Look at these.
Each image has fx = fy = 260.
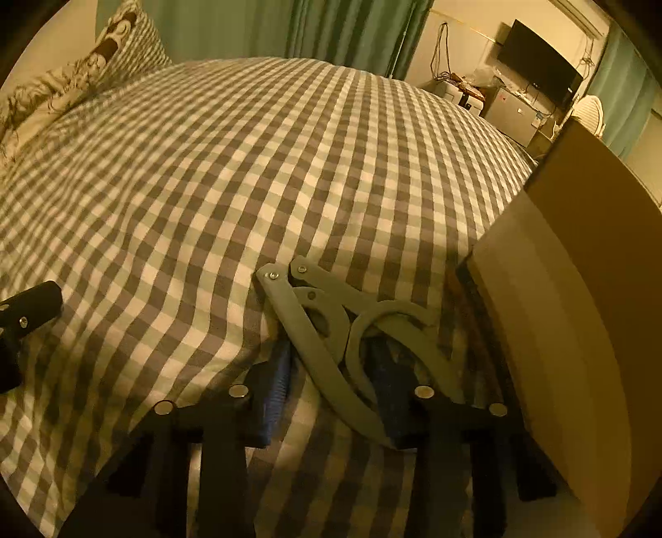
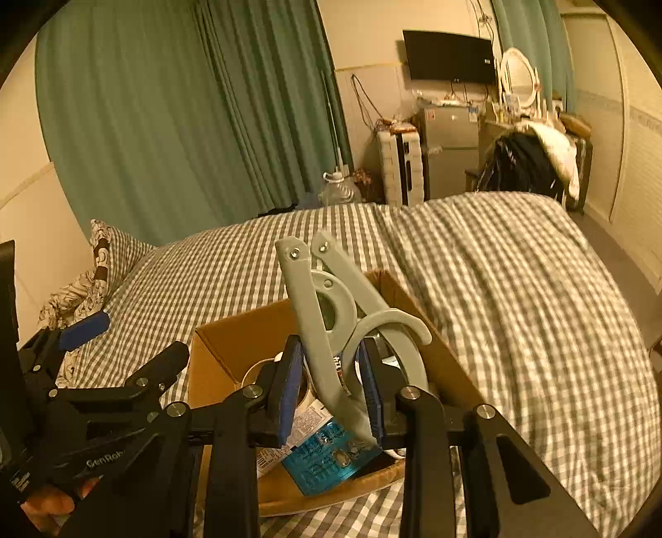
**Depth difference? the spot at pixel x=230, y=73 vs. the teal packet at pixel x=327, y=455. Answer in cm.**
Looks like 123.7 cm.

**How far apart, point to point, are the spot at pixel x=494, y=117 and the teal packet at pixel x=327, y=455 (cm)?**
Looks like 209.7 cm.

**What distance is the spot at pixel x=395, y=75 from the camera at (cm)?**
The depth is 138.2 cm.

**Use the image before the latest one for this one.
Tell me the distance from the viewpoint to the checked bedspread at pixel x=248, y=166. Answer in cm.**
Approximately 13.2 cm.

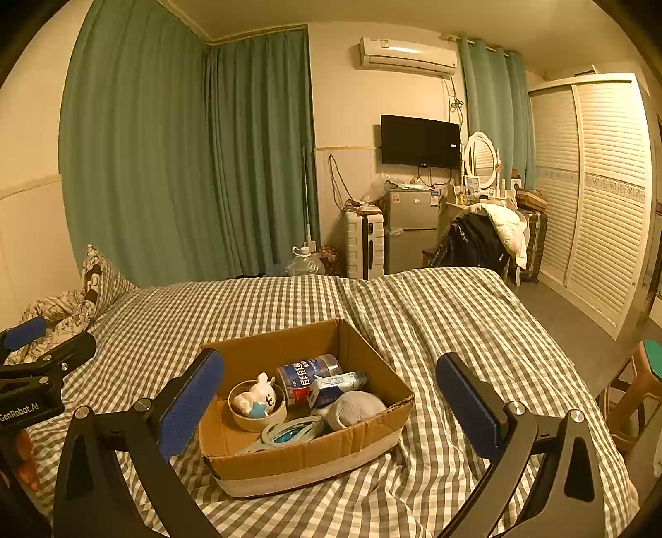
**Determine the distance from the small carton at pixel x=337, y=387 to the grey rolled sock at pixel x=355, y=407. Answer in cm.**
I'd say 5.4 cm.

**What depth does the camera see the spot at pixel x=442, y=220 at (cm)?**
Maybe 184.0 cm.

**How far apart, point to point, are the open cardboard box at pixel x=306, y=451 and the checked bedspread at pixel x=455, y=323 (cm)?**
Roughly 39.4 cm.

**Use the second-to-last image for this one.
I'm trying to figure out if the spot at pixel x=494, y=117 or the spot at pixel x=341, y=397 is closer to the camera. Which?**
The spot at pixel x=341, y=397 is nearer.

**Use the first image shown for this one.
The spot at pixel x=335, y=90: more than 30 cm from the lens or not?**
No.

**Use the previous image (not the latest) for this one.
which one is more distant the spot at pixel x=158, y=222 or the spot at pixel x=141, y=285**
Probably the spot at pixel x=158, y=222.

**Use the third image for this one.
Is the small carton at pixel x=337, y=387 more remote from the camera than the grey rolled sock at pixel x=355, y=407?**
Yes.

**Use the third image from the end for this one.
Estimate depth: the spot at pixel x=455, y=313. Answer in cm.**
10.5 cm, roughly.

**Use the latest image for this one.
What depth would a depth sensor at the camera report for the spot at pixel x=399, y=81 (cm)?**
Somewhere near 164.7 cm.

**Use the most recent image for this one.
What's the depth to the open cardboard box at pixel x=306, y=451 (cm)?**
It's about 18.1 cm away.

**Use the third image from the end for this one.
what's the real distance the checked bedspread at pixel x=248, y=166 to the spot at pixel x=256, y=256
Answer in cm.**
6.1 cm or so.

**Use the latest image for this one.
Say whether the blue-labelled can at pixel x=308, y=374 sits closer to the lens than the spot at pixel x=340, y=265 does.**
Yes.

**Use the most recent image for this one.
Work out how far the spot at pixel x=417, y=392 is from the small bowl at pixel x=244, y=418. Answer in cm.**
23.7 cm

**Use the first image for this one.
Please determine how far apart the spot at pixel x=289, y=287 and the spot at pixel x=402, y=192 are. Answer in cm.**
My estimate is 9.0 cm.

